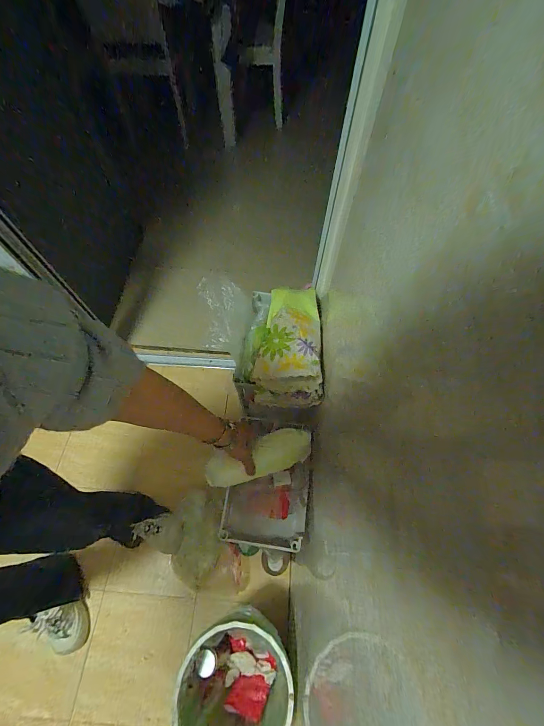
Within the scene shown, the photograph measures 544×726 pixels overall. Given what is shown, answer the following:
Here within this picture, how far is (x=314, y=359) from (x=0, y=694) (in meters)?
1.300

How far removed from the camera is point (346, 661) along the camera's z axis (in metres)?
0.778

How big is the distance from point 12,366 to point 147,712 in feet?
3.833

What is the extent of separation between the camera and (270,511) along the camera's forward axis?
2.183ft

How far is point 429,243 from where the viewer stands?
596mm

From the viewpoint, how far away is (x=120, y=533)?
925 mm

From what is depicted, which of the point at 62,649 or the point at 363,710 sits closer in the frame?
the point at 363,710

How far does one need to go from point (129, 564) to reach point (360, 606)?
2.496 feet

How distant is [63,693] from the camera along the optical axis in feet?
2.751

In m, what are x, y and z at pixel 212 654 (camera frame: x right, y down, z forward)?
(-0.153, 0.761, 0.752)

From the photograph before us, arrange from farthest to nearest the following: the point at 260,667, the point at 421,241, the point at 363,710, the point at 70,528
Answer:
the point at 70,528 > the point at 260,667 > the point at 363,710 > the point at 421,241

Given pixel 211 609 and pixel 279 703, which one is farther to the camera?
pixel 211 609

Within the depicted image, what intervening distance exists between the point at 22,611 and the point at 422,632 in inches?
42.97

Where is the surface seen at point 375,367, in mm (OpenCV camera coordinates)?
(271, 11, 759)

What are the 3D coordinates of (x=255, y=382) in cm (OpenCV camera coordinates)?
(-3.5, 4.1, 64.8)

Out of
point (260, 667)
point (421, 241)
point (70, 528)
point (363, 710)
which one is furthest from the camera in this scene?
point (70, 528)

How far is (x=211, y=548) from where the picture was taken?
925 millimetres

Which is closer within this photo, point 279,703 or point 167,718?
point 279,703

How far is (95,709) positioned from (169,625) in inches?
10.53

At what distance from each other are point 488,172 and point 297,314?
0.410 m

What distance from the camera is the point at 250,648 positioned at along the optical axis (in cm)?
76.8

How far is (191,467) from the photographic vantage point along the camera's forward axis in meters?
1.032

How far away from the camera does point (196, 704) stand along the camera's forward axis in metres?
0.715
